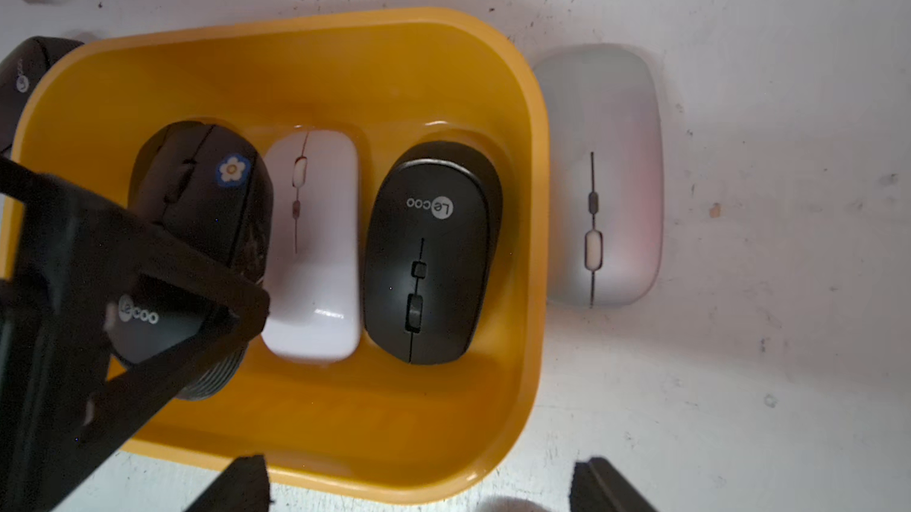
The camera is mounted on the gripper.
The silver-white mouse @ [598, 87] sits 18 centimetres from the camera.
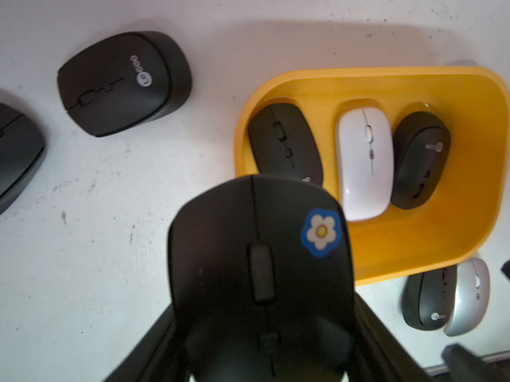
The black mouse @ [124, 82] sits 17 centimetres from the camera.
